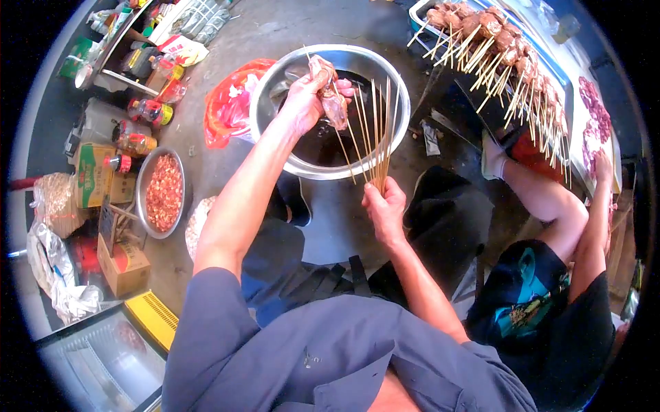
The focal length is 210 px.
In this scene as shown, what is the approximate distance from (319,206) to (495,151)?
0.670m

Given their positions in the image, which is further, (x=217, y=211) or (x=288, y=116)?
(x=288, y=116)

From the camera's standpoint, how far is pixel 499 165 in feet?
1.655

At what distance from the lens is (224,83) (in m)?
0.575

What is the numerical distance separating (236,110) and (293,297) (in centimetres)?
61.2

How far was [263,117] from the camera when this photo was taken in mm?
462

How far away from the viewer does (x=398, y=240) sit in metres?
0.345

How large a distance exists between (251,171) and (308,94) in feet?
0.500

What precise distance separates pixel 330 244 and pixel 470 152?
0.693 metres

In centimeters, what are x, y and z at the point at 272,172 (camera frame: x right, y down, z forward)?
(-8.7, -6.0, 31.3)

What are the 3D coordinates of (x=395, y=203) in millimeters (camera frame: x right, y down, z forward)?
(114, -13, 348)

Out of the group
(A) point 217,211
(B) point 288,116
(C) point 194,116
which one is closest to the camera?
(A) point 217,211

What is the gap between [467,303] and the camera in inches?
29.20

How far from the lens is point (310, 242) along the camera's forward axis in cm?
81.2

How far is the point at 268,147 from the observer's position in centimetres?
29.6

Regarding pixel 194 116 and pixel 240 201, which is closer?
pixel 240 201

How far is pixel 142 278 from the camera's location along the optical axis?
854 mm

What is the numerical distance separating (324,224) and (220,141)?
48.3 centimetres

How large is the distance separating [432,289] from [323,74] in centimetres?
42.1

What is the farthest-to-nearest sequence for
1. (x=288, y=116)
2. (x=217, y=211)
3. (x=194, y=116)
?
1. (x=194, y=116)
2. (x=288, y=116)
3. (x=217, y=211)

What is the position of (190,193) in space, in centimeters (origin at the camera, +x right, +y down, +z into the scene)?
(-63.1, -8.2, 81.2)

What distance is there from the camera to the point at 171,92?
2.427ft
